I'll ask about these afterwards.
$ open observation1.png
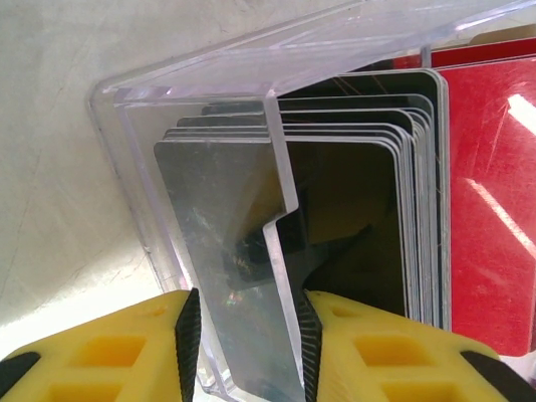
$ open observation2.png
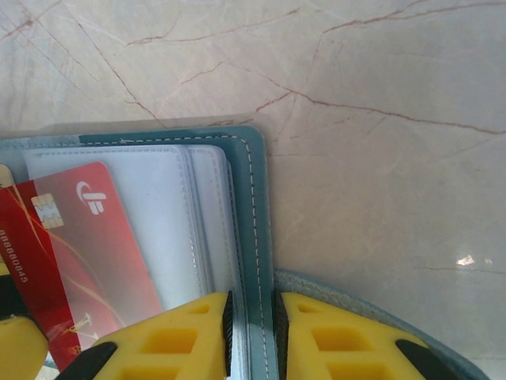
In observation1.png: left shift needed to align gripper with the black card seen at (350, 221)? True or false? false
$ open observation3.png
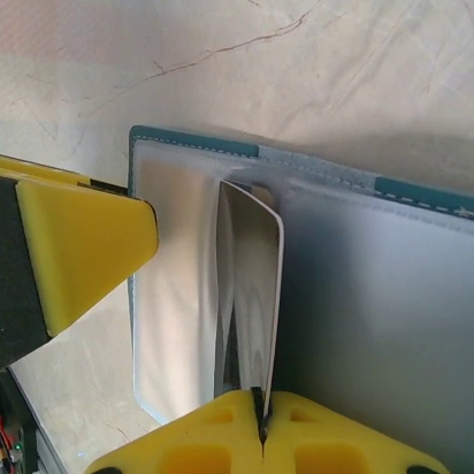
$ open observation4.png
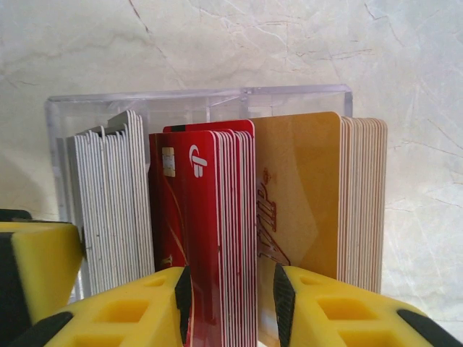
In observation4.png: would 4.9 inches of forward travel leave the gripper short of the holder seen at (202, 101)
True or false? false
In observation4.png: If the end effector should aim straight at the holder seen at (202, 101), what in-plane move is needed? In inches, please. left by 0.6 inches / up by 1.6 inches
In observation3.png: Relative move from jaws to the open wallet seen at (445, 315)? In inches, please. right by 1.2 inches / up by 1.1 inches / back by 0.2 inches
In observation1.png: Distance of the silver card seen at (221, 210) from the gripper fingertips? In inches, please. 1.1 inches
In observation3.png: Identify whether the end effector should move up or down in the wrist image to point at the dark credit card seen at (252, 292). up
